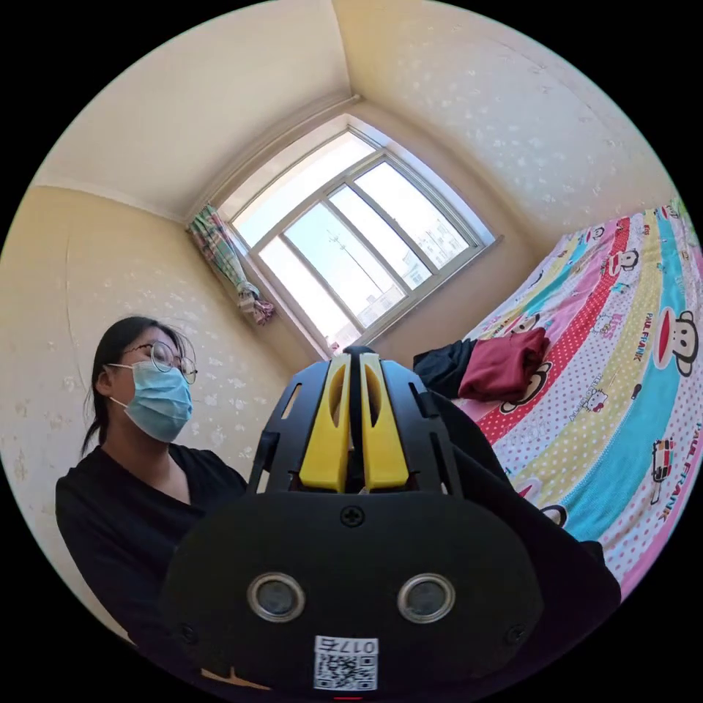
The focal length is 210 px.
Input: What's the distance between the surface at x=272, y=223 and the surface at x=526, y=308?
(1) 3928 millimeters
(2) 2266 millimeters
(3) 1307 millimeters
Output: (2)
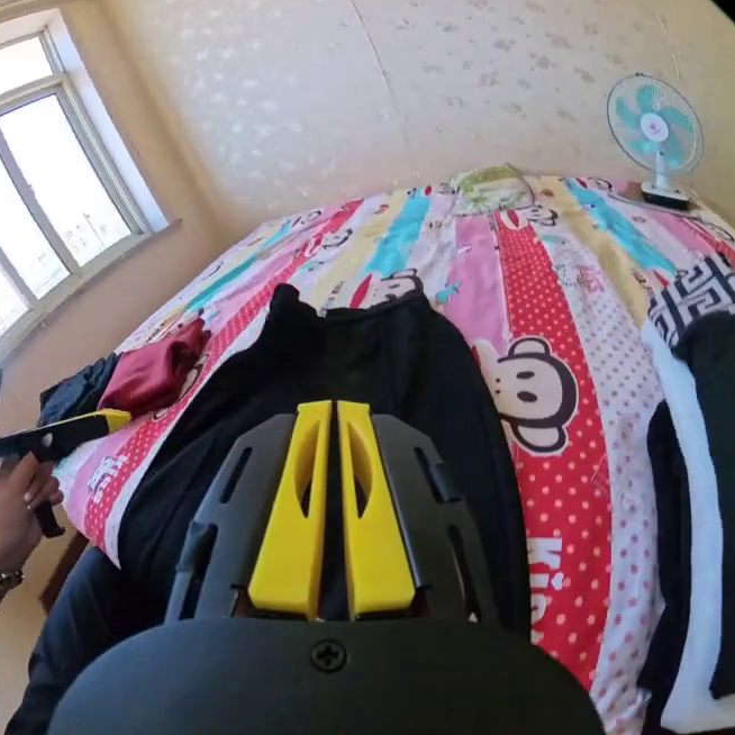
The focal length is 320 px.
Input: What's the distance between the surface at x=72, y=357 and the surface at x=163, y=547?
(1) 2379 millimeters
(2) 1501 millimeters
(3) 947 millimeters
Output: (2)
